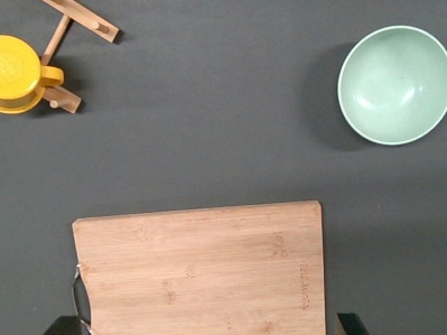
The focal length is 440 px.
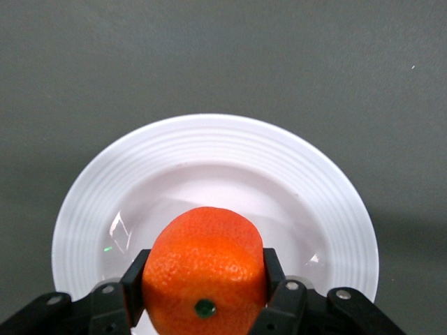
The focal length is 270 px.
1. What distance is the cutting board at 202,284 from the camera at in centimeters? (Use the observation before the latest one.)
59.0 cm
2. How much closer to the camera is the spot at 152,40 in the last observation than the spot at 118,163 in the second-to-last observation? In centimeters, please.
38.9 cm
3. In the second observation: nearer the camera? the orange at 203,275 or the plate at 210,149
the orange
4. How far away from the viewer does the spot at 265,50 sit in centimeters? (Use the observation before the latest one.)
54.3 cm
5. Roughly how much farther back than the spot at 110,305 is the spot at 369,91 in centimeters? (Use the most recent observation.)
8.8 cm
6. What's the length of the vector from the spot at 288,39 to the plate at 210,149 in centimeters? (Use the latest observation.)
9.4 cm
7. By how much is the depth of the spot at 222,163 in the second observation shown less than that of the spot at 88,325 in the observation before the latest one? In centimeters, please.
44.4 cm
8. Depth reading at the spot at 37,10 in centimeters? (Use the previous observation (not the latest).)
54.2 cm
